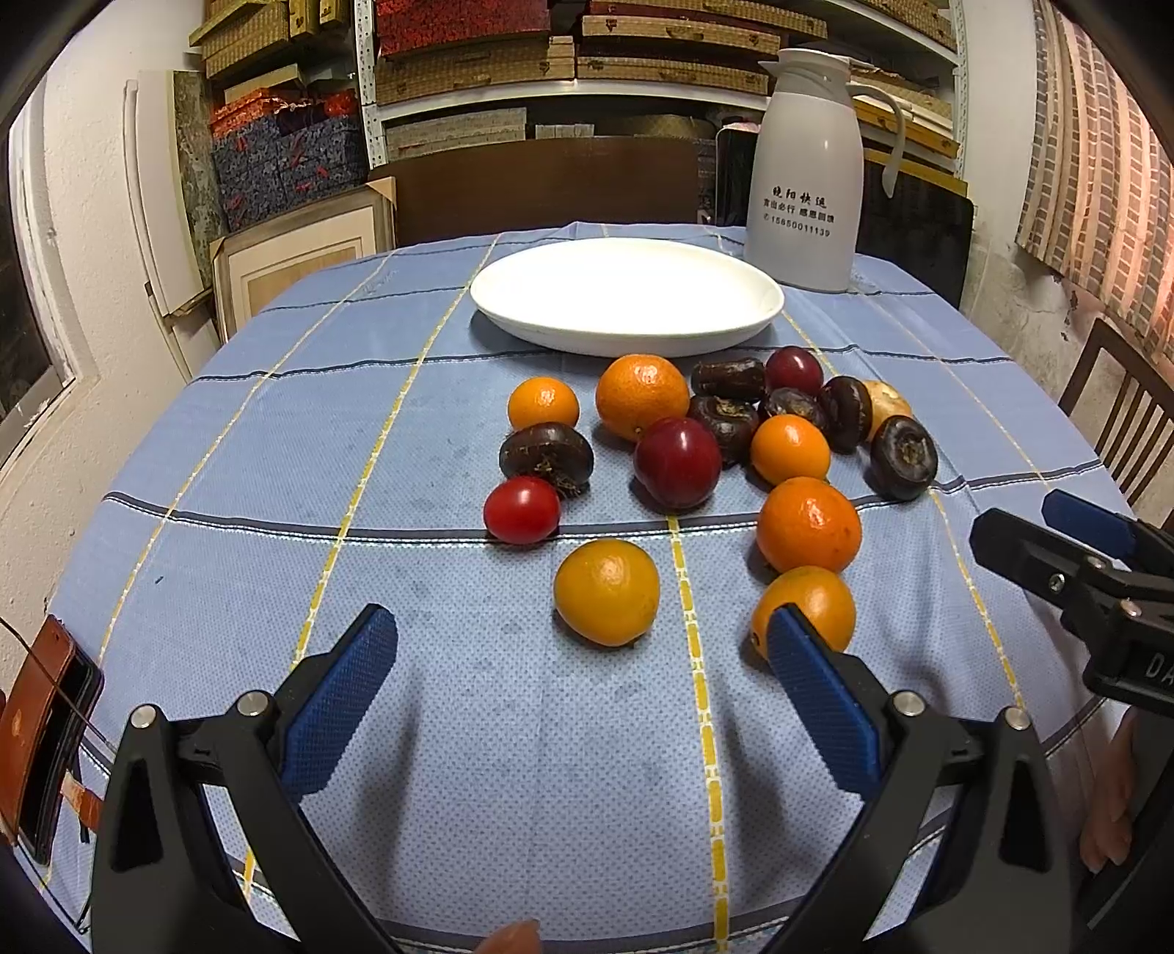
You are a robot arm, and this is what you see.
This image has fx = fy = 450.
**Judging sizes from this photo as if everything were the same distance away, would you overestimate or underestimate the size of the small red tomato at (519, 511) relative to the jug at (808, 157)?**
overestimate

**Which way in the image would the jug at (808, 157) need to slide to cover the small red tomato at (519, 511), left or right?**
left

